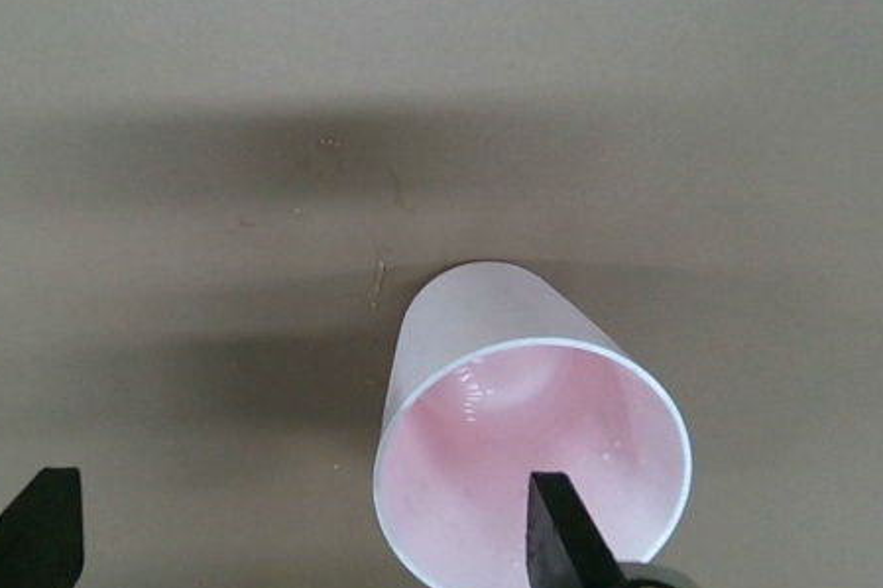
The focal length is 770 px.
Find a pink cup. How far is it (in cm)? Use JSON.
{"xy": [510, 388], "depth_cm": 25.8}
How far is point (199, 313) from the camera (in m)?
0.26
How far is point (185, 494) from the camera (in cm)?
27.6
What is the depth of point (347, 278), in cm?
25.4
